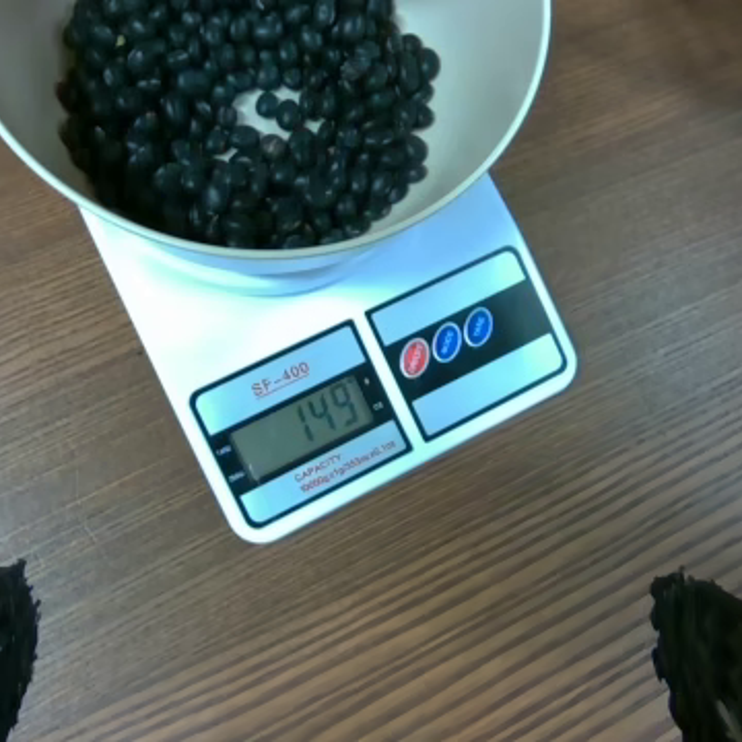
**Moving forward 20 cm along where it's aimed, does the hand stay short of the scale at pixel x=172, y=312?
Options: No | Yes**
No

**Is the scale at pixel x=172, y=312 left or right of the gripper, and by how much?
Options: 7 cm to the left | 7 cm to the right**
7 cm to the left

